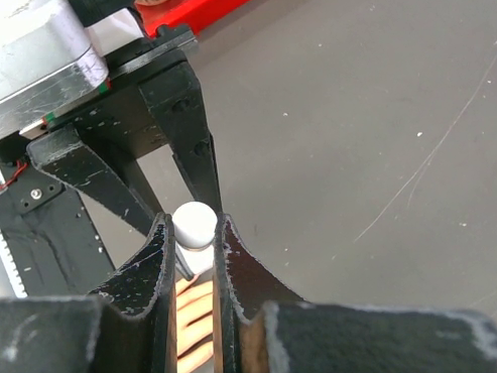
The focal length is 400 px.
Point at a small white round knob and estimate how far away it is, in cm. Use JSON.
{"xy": [195, 219], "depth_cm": 13.1}
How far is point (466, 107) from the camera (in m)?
0.47
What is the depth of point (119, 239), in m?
0.50
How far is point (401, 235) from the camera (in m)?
0.45
